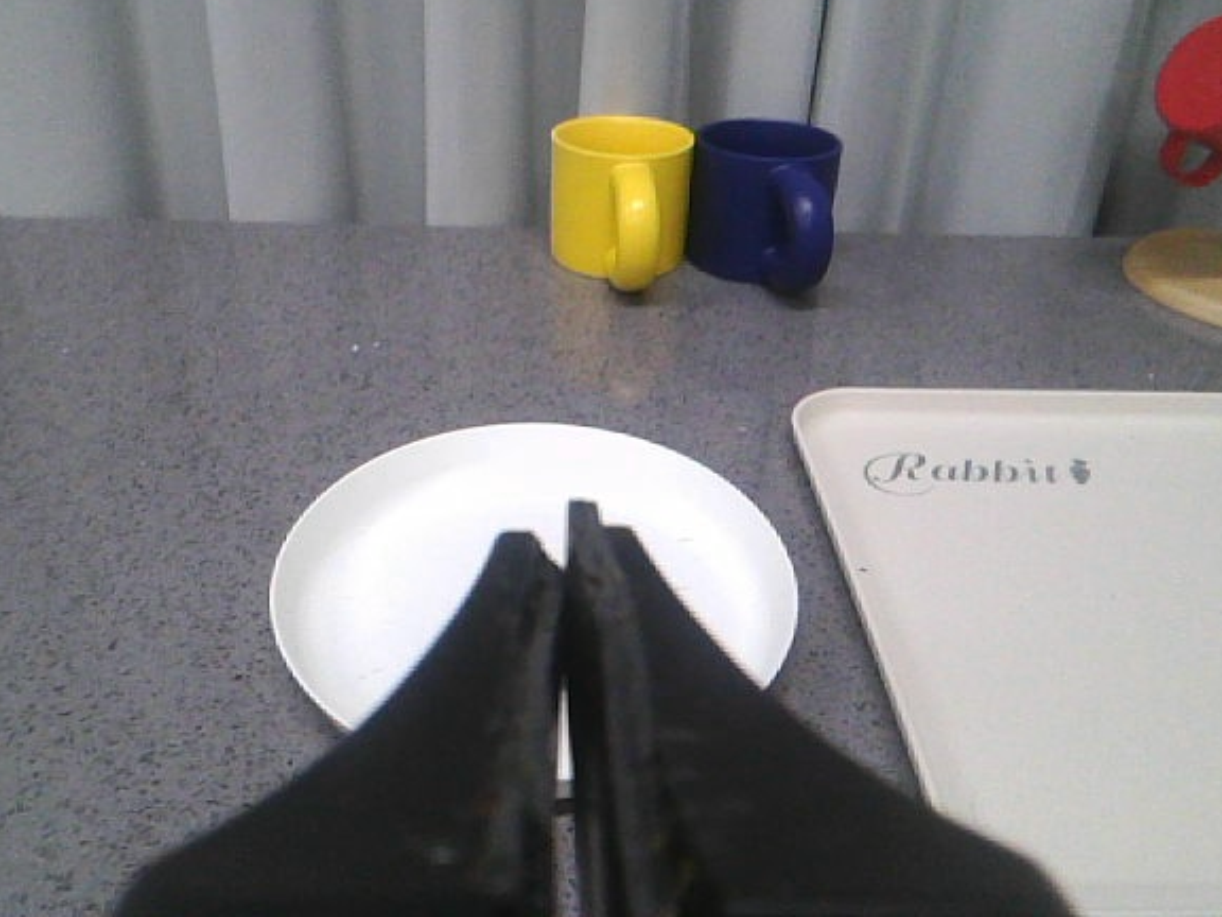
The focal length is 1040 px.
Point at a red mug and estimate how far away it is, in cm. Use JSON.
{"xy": [1197, 83], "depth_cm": 55.1}
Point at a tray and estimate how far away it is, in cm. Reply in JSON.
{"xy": [1036, 544], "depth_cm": 41.4}
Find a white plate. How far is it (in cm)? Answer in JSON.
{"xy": [380, 561], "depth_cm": 40.4}
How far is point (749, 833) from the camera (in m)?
0.06
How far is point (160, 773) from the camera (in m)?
0.32
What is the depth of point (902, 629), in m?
0.37
